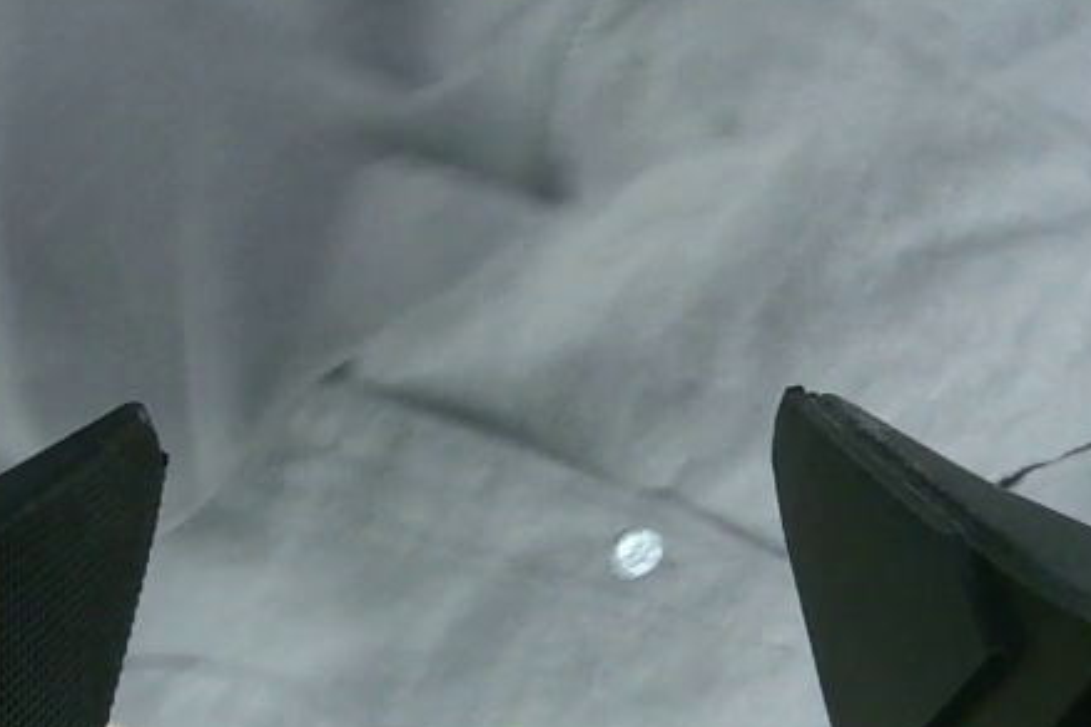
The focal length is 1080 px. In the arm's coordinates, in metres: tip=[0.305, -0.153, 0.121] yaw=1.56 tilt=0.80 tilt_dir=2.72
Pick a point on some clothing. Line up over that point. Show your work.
Clothing: pixel (437, 78)
Spot straight below the gripper: (316, 311)
Gap right in the picture ~ 0.024 m
Gap up in the picture ~ 0.050 m
Picture right, in the arm's axes = (cos(yaw), sin(yaw)) = (cos(1.56), sin(1.56)) = (0.011, 1.000)
Picture up, in the arm's axes = (-sin(yaw), cos(yaw)) = (-1.000, 0.011)
Move = gap right * picture right + gap up * picture up = 0.024 * (0.011, 1.000) + 0.050 * (-1.000, 0.011) = (-0.050, 0.025) m
New position = tip + move = (0.305, -0.153) + (-0.050, 0.025) = (0.255, -0.128) m
Distance to move = sqrt((-0.050)**2 + 0.025**2) = 0.056 m
Lined up to begin with (within 0.02 m)? 0.056 >= 0.02, so no
